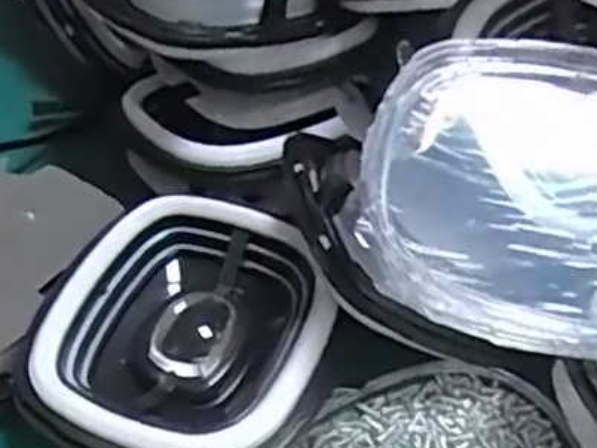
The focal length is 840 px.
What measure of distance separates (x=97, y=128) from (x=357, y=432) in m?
0.276

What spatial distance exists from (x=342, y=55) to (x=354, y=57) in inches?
0.41

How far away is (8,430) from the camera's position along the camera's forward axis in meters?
0.377

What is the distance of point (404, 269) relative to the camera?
0.294 metres

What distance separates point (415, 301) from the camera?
0.295 metres

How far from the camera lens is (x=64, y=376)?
1.109 feet

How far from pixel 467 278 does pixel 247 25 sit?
188 mm

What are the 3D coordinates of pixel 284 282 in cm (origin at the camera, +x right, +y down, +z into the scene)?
(-0.7, 2.7, 38.7)

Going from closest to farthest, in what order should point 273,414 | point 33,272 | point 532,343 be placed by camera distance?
point 532,343
point 273,414
point 33,272

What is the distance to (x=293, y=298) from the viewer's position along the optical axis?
1.221 ft

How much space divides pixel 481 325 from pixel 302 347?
8.1 cm

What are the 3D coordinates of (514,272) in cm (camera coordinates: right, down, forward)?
(7.9, 1.8, 31.1)

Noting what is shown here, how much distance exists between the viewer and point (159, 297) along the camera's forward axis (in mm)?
392

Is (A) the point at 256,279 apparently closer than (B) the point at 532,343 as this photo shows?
No

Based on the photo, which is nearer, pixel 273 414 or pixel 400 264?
pixel 400 264

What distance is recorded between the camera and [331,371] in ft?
1.153

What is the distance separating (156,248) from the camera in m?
0.393

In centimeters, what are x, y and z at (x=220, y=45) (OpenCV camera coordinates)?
(-3.7, -8.4, 39.8)

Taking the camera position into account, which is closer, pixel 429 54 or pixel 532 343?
pixel 532 343

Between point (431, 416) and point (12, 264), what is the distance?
0.720 ft

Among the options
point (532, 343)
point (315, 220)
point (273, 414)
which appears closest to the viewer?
point (532, 343)

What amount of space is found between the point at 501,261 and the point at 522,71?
0.086 meters

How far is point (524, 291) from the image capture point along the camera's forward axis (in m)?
0.308
